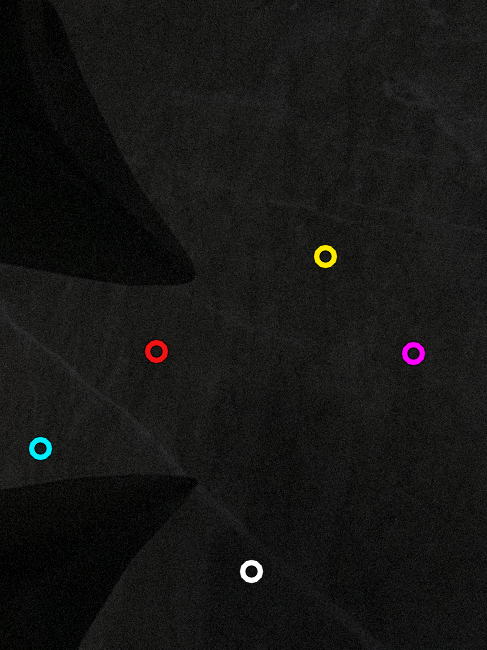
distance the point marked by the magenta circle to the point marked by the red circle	8.8 cm
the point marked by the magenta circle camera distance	13.7 cm
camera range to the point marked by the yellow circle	16.8 cm
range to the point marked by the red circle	20.1 cm
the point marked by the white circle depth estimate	14.1 cm
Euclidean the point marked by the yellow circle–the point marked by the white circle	7.6 cm
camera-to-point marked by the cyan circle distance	22.5 cm
